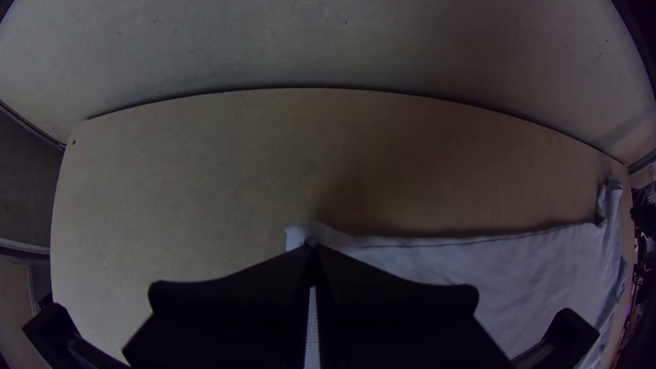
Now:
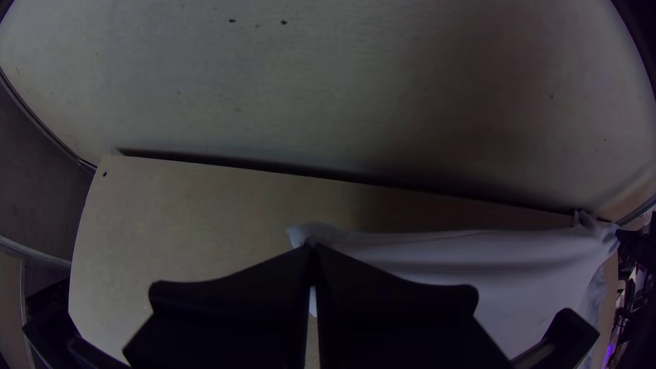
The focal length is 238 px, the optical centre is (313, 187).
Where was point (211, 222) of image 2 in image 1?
[159, 155]
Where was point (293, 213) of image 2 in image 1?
[240, 128]
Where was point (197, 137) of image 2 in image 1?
[146, 77]
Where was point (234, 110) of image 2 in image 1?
[170, 34]
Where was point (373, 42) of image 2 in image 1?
out of view
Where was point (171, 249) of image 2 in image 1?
[123, 194]
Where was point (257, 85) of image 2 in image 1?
out of view
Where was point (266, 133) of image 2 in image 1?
[206, 51]
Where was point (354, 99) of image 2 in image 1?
out of view
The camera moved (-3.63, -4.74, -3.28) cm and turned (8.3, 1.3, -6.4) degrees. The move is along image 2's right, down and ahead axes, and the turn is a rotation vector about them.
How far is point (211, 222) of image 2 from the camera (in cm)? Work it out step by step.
Match in image 1: (159, 155)
Lens distortion: too large to triangulate
Estimated depth ≈ 19.4 cm
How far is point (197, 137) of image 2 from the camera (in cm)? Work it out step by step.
Match in image 1: (146, 77)
Lens distortion: too large to triangulate
Estimated depth ≈ 20.7 cm
